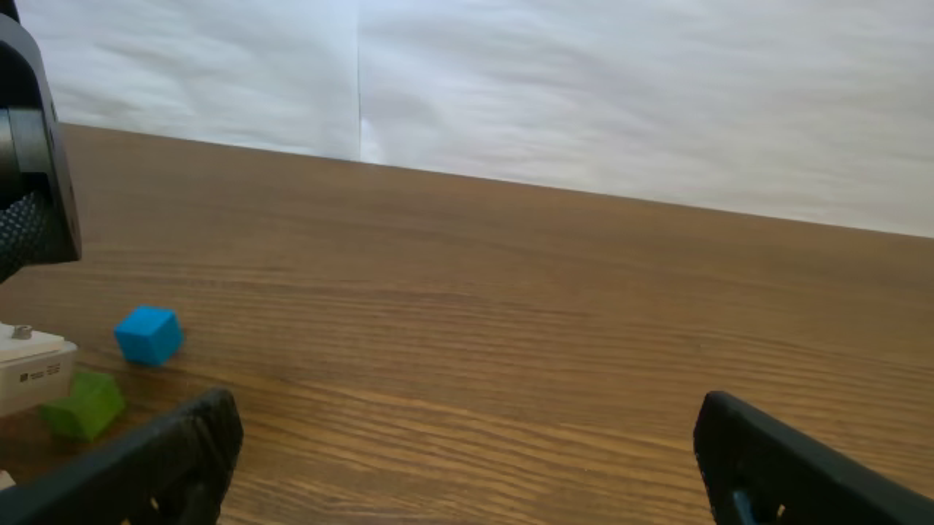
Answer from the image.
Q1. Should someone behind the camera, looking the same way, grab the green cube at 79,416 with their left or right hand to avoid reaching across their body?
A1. left

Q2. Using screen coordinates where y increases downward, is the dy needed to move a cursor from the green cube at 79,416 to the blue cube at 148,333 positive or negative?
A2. negative

